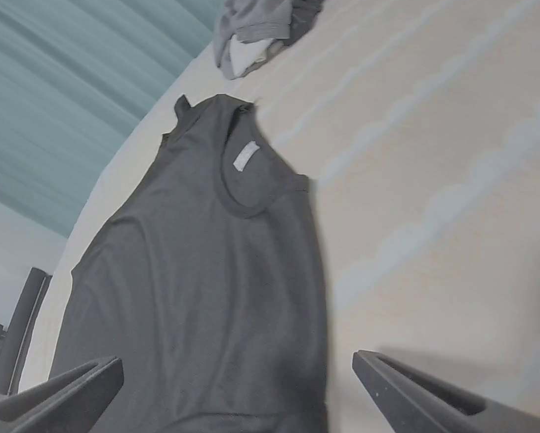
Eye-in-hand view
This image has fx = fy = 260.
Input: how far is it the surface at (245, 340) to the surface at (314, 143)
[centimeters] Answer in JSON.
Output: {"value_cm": 14.8}
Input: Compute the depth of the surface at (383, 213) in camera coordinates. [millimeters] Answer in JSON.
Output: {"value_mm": 131}
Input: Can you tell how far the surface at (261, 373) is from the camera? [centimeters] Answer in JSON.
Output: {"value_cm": 12.2}
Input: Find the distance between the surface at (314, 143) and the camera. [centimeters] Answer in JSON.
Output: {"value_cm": 19.6}
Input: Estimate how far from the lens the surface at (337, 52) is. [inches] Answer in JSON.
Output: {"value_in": 9.8}
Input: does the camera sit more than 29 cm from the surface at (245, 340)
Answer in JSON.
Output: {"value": false}
